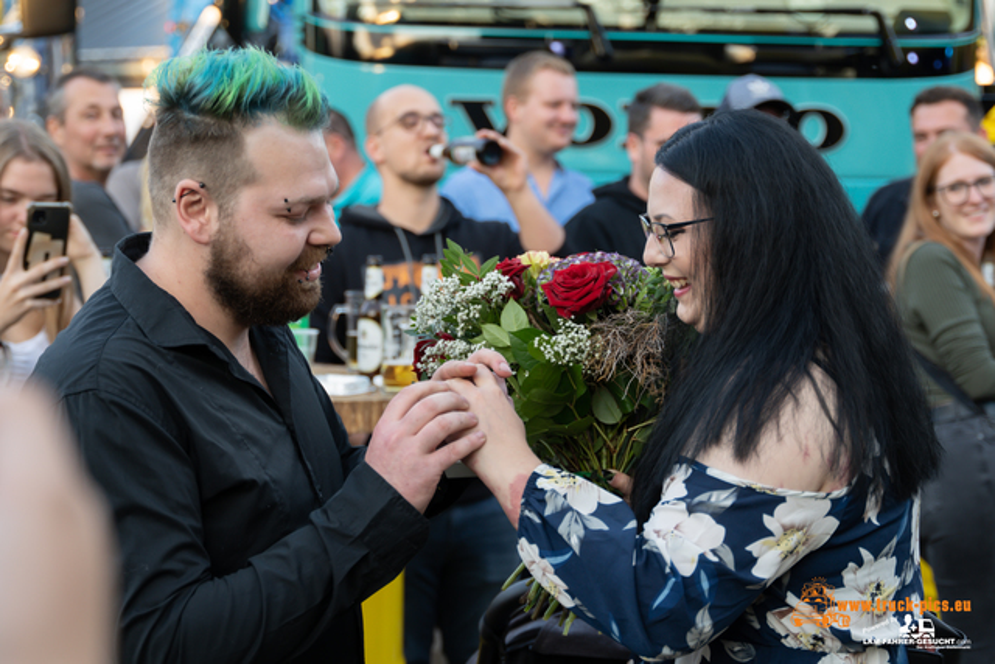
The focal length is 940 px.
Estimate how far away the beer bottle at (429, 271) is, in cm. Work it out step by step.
Endpoints: (428, 254), (426, 294)
Actual size ≈ 16.9 cm
Size in the image = √((428 - 426)² + (294 - 254)²) = 40 px
Depth = focal length × actual size / size in the image = 940 × 16.9 / 40 = 397.1 cm
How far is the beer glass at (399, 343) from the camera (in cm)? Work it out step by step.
Endpoints: (396, 305), (398, 390)
Actual size ≈ 34.9 cm
Size in the image = √((398 - 396)² + (390 - 305)²) = 85 px
Depth = focal length × actual size / size in the image = 940 × 34.9 / 85 = 386.0 cm
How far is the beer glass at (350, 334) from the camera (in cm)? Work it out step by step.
Endpoints: (359, 290), (351, 369)
Actual size ≈ 34.1 cm
Size in the image = √((359 - 351)² + (369 - 290)²) = 79 px
Depth = focal length × actual size / size in the image = 940 × 34.1 / 79 = 405.7 cm
